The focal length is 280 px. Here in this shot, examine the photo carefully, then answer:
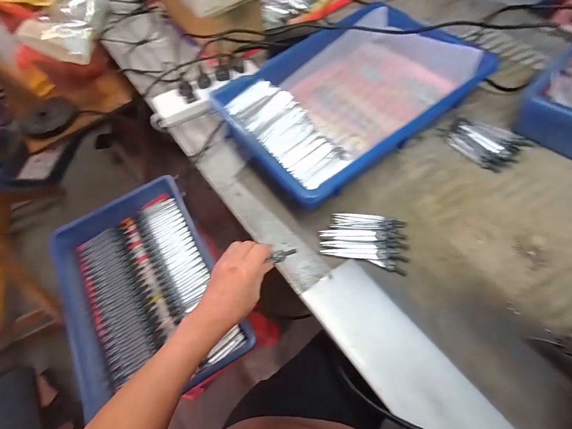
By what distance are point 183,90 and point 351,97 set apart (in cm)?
33.2

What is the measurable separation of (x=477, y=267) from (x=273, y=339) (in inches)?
27.34

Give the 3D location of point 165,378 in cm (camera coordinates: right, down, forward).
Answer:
(-11.7, 15.9, 26.0)

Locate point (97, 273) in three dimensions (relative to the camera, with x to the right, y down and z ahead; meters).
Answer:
(-0.408, 0.129, 0.578)

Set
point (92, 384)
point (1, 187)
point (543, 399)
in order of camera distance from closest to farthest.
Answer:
point (543, 399), point (92, 384), point (1, 187)

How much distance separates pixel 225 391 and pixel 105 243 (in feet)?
2.013

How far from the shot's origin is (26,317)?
0.929 m

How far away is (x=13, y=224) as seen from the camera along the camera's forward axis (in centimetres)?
112.5

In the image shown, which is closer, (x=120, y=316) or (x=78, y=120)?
(x=120, y=316)

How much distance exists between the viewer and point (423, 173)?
0.486 metres

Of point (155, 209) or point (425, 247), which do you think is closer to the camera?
point (425, 247)

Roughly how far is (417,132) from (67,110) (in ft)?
2.967

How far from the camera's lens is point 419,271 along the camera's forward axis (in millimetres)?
401

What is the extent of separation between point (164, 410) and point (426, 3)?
2.963 feet

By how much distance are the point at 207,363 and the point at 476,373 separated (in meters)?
0.405

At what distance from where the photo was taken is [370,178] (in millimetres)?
484

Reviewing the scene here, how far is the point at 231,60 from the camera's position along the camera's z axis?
1.933 feet

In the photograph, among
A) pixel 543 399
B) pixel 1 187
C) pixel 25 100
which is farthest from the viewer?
pixel 1 187

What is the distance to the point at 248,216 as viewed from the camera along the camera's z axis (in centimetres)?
46.0

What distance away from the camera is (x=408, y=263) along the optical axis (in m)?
0.409

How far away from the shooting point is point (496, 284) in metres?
0.393

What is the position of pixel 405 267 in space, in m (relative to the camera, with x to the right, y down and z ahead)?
(0.169, 0.076, 0.407)
